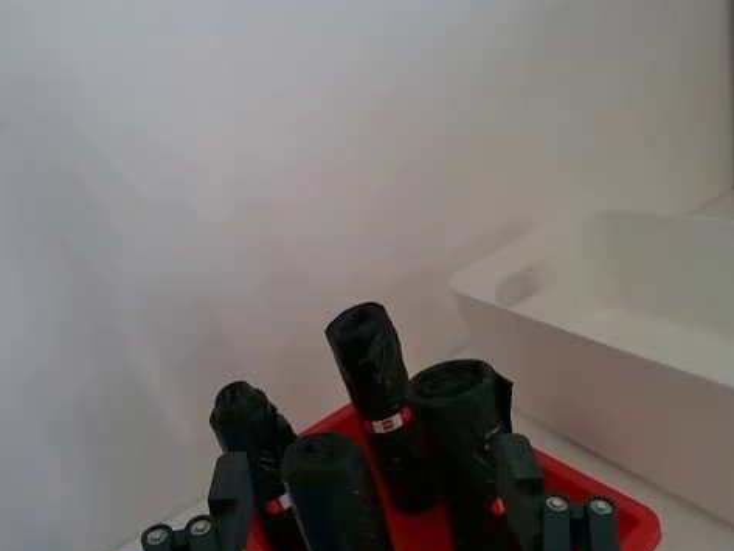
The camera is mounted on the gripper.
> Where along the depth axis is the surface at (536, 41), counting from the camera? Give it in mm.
Maybe 637 mm.
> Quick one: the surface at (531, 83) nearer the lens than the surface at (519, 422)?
No
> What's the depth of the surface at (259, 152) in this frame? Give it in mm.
Around 511 mm.
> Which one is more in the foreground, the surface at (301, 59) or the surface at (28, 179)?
The surface at (28, 179) is closer to the camera.
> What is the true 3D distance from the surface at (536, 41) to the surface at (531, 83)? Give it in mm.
~43 mm
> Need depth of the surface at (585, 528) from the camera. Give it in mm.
Somewhere near 155 mm.
